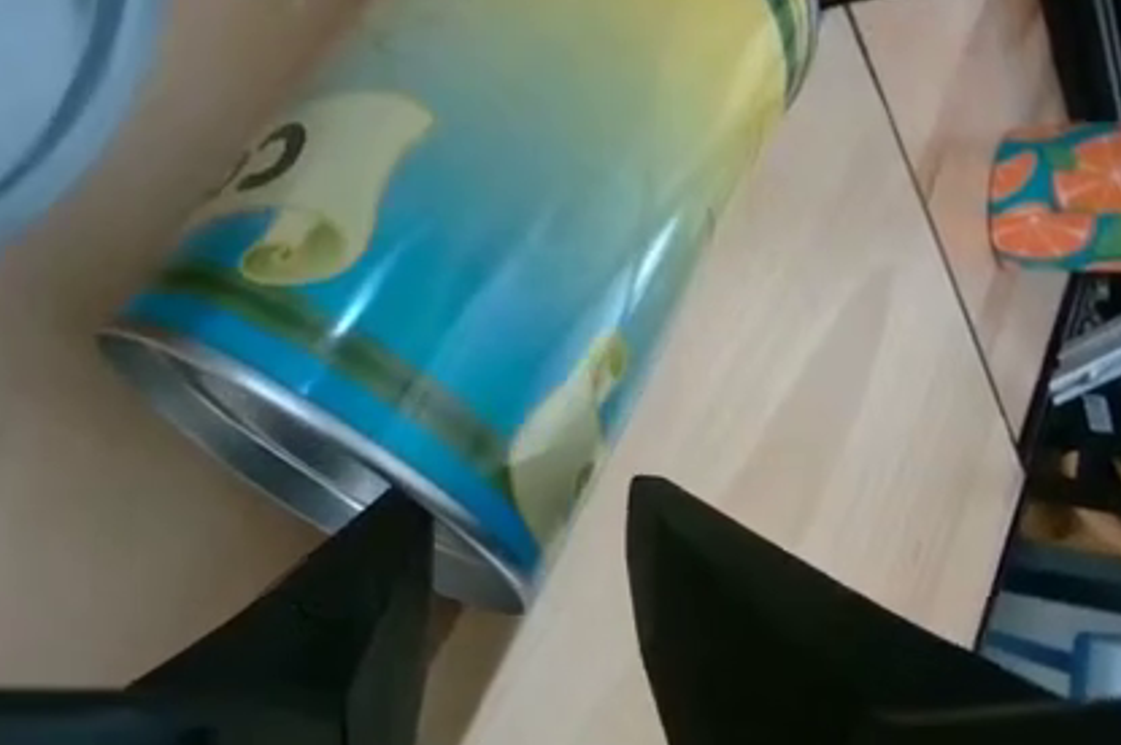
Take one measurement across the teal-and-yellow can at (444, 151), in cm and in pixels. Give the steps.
Physical span ~ 5.6 cm
Opposite edges: (310, 78), (685, 282)
Apparent span = sqrt((685 - 310)**2 + (282 - 78)**2) = 427 px
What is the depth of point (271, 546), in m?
0.155
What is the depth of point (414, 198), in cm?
9.8
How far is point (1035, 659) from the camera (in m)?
0.871
